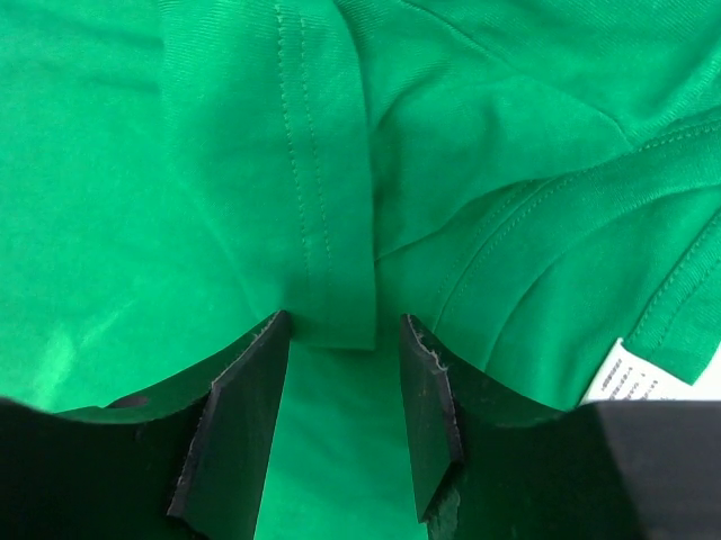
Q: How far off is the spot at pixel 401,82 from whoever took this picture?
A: 134 millimetres.
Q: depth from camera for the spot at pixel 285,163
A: 133 millimetres.
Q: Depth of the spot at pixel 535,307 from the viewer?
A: 139 millimetres.
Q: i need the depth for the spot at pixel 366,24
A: 132 millimetres.
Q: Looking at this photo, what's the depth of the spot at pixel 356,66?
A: 124 millimetres.
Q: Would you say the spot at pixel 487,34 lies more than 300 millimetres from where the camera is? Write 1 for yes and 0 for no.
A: 0
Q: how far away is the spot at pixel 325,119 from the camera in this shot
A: 128 millimetres.
